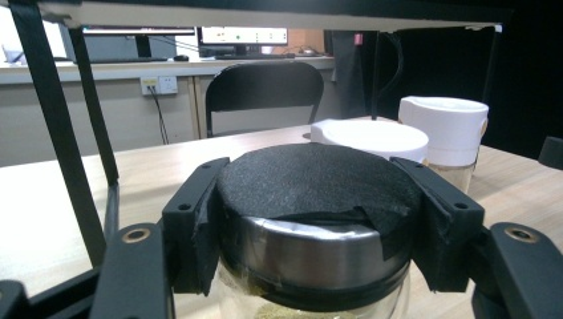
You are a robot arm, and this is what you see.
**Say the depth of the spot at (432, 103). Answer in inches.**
approximately 10.0in

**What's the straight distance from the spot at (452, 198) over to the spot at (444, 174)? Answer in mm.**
approximately 197mm

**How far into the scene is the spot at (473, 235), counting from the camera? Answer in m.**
approximately 0.068m

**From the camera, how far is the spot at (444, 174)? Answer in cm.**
approximately 24.5cm

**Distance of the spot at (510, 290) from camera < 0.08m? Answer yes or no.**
yes

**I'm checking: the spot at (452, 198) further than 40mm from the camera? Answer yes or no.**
yes

